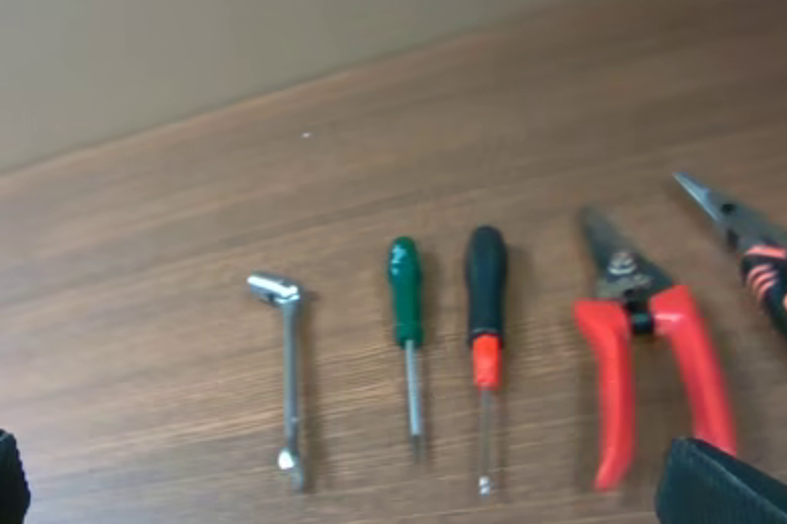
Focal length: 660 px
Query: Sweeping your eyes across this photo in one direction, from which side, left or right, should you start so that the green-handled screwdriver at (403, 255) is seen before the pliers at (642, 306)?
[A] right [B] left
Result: B
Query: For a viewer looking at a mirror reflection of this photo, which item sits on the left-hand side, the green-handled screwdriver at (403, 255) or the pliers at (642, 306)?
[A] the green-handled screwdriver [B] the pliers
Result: B
